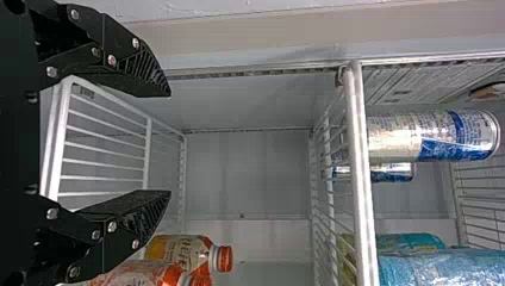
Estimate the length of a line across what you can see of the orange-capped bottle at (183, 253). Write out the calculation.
Real size ≈ 13.2 cm
Edge pixels: (146, 249), (233, 259)
Size in pixels = √((233 - 146)² + (259 - 249)²) = 88 px
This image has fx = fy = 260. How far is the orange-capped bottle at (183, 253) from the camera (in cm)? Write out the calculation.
Distance from the camera = focal length · real size / size in pixels = 260 · 13.2 / 88 = 39.0 cm
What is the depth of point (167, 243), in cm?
39.3
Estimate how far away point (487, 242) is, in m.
0.450
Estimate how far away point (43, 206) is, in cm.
8.6
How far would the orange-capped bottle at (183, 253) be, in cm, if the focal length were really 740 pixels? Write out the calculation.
Distance from the camera = focal length · real size / size in pixels = 740 · 13.2 / 88 = 111.0 cm
